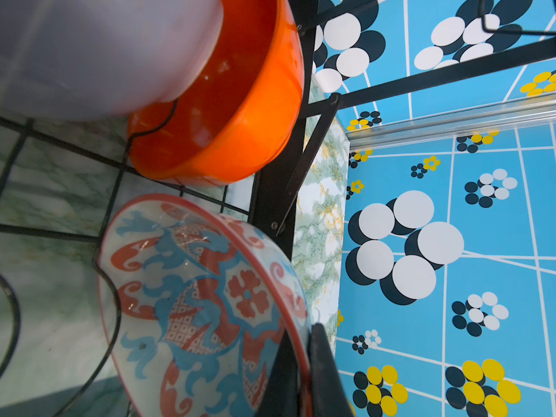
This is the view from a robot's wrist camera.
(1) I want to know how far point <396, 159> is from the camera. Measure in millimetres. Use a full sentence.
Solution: Measured from the camera, point <396, 159> is 516 mm away.
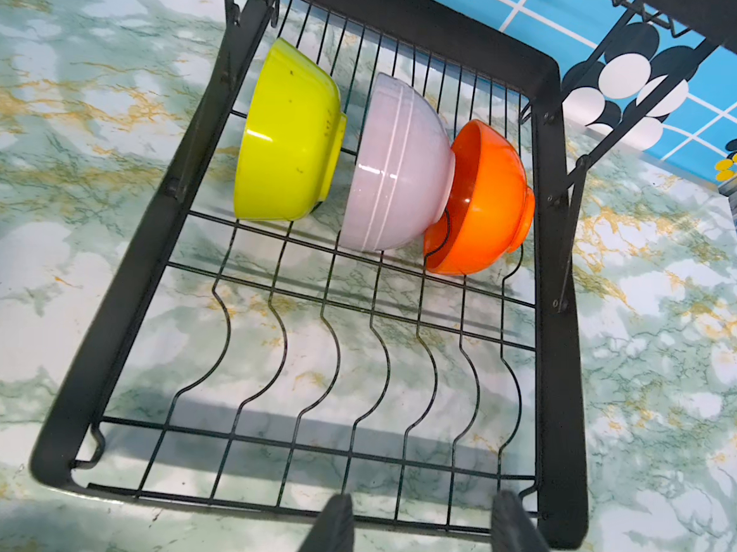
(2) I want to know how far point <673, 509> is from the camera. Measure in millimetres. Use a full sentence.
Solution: Measured from the camera, point <673, 509> is 338 mm away.
